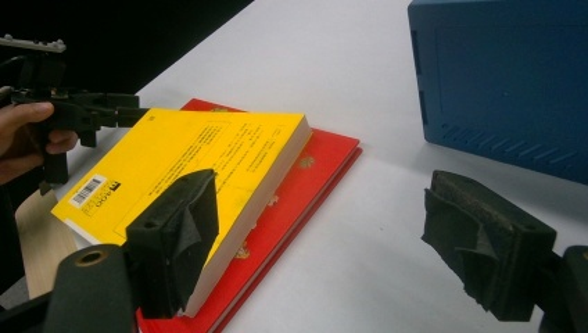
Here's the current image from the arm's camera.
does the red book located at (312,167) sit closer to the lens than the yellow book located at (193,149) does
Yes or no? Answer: yes
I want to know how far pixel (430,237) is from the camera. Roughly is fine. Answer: about 9 centimeters
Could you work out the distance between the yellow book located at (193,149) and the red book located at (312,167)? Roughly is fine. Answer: about 11 centimeters
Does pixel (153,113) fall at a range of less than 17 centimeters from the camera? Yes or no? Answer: no
